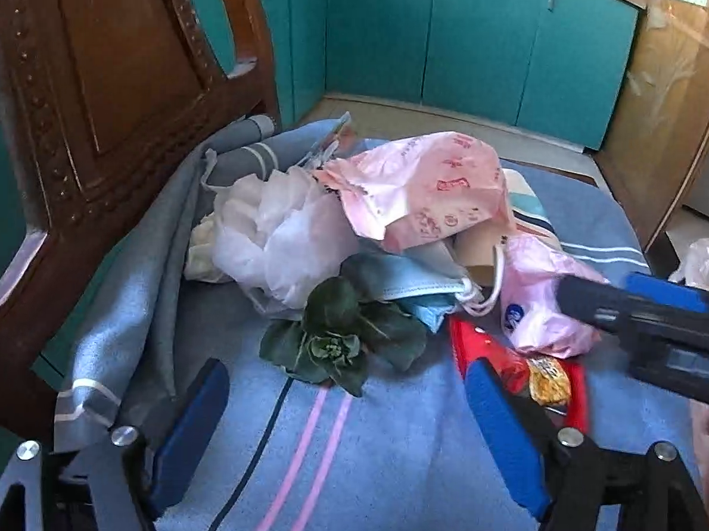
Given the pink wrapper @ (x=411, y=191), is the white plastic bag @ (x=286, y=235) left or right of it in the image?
left
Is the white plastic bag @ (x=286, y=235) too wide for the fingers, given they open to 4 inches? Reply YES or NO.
NO
